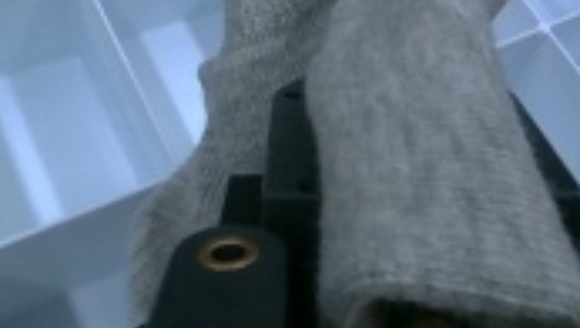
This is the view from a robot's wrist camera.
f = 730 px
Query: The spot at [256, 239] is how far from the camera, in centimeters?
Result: Approx. 7.5 cm
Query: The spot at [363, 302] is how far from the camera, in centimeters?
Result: Approx. 6.5 cm
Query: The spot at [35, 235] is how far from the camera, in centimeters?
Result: Approx. 16.7 cm
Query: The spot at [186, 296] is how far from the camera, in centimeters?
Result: Approx. 6.7 cm
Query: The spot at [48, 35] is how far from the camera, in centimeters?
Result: Approx. 22.2 cm
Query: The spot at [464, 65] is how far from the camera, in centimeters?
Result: Approx. 7.9 cm
